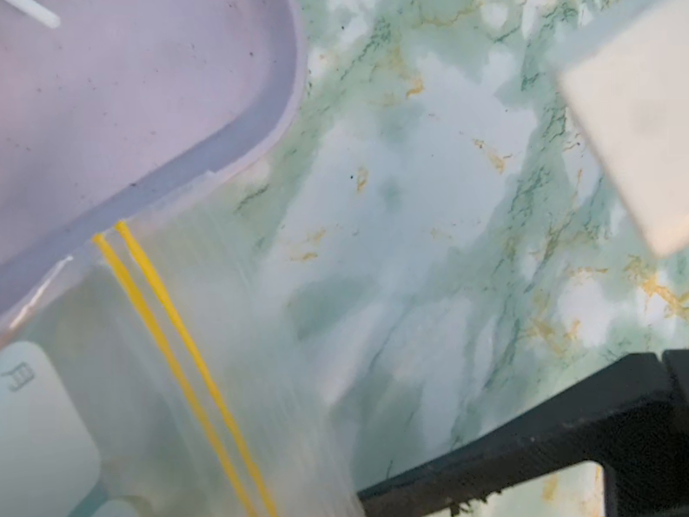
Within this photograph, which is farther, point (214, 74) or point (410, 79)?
point (410, 79)

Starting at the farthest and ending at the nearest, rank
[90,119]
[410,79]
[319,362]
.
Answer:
[410,79], [319,362], [90,119]

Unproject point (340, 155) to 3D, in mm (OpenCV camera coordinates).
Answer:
(-1, -29, 171)

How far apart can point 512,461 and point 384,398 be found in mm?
48

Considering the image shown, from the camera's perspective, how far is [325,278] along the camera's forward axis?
0.538 feet

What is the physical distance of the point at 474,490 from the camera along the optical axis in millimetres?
135

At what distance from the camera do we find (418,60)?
193mm

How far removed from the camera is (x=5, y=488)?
0.084 meters

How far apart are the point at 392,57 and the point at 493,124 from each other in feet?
0.156

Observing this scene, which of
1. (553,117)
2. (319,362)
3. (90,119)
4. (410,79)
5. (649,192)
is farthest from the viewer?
(553,117)

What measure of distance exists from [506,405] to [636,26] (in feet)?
0.493

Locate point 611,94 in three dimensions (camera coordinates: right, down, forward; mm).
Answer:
(34, -19, 74)

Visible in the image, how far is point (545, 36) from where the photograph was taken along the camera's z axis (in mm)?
235

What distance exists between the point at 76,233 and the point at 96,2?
5.0 cm

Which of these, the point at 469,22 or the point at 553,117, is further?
the point at 553,117

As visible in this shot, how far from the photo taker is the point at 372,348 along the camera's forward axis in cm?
17.1

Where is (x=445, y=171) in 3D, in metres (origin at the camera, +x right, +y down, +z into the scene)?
(0.034, -0.027, 0.195)

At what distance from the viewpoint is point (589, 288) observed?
0.770 ft

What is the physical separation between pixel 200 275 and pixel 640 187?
0.320 ft

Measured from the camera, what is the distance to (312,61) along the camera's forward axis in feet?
0.554

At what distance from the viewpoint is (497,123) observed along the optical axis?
0.698 feet

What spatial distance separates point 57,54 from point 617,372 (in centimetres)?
14.1

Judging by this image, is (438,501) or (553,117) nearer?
(438,501)
